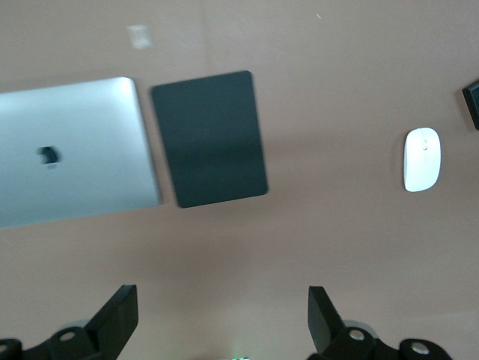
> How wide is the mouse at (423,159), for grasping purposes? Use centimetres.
6.4 centimetres
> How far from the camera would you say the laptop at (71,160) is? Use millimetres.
465 millimetres
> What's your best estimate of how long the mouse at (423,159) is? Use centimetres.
11.4 centimetres
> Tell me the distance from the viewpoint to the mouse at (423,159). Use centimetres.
49.4 centimetres
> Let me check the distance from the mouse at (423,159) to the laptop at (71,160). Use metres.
0.587 metres
